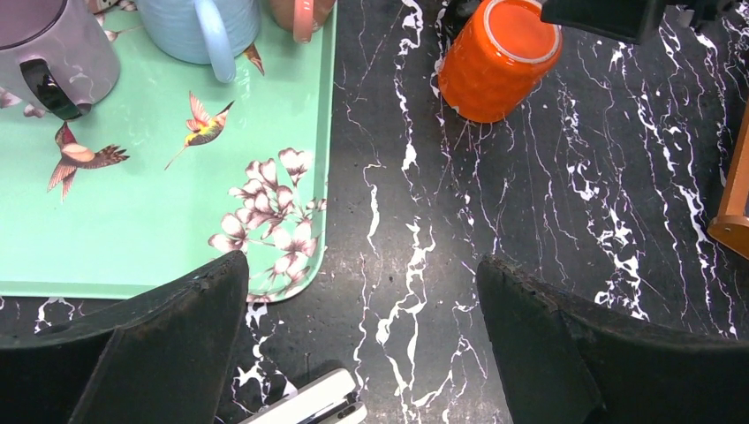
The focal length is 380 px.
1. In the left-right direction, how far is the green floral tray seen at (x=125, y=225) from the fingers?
left: 19.1 centimetres
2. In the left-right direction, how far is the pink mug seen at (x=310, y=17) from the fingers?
left: 4.2 centimetres
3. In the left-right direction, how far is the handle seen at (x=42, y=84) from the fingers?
left: 21.0 centimetres
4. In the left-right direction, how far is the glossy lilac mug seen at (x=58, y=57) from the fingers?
left: 20.8 centimetres
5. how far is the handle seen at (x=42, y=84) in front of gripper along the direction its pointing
14.1 centimetres
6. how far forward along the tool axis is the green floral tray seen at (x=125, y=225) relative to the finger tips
10.5 centimetres
